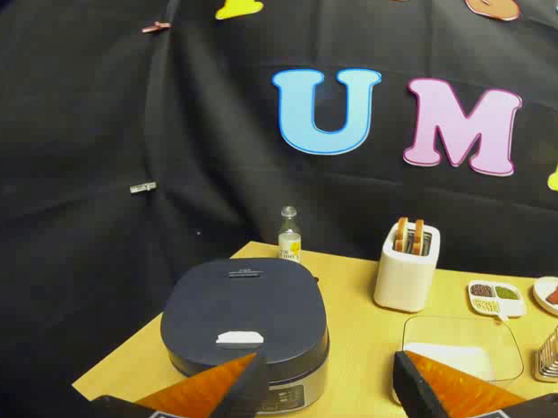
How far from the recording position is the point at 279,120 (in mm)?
883

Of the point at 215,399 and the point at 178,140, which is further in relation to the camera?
the point at 178,140

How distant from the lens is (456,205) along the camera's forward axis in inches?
28.92

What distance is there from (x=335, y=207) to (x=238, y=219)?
357 mm

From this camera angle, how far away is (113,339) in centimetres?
84.3

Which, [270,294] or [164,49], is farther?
[164,49]

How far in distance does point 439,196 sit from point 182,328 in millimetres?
767

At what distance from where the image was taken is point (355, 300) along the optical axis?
631 mm

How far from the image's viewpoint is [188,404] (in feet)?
0.28

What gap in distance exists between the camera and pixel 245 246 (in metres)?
0.99

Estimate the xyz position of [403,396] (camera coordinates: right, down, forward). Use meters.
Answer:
(0.056, 0.105, 0.102)

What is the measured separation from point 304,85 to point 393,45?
0.31 m

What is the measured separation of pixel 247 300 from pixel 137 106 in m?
0.94

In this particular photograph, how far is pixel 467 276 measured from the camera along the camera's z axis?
0.67 m

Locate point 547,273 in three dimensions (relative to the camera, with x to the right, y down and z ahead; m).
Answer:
(0.872, 0.230, 0.606)

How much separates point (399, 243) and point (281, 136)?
1.772 ft

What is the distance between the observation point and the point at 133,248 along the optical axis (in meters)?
0.98

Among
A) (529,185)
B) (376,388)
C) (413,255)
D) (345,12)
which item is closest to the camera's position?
(376,388)

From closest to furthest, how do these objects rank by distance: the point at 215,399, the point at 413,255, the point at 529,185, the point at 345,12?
the point at 215,399, the point at 413,255, the point at 529,185, the point at 345,12

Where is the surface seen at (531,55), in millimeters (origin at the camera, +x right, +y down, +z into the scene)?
(701, -560, 470)

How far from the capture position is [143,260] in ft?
3.35

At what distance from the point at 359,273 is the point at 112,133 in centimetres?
96.5

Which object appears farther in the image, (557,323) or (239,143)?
(239,143)
